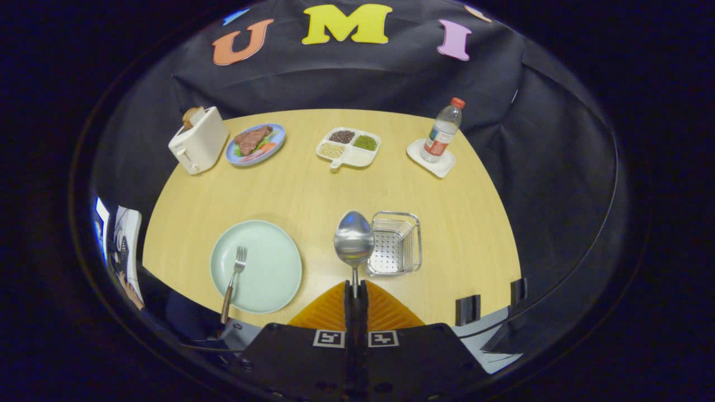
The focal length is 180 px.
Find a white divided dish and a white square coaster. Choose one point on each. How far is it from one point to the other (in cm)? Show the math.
White divided dish: at (351, 157), depth ≈ 45.2 cm
White square coaster: at (433, 162), depth ≈ 46.8 cm
Difference across the image ≈ 23.1 cm
Depth difference = 46.8 − 45.2 = 1.6 cm
Total distance = √(difference across the image² + depth difference²) = √(23.1² + 1.6²) = 23.2 cm
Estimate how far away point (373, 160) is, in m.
0.47
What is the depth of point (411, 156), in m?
0.47
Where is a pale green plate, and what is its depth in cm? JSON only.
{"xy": [273, 280], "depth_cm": 27.4}
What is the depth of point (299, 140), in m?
0.50
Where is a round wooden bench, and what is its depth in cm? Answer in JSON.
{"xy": [313, 183], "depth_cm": 41.2}
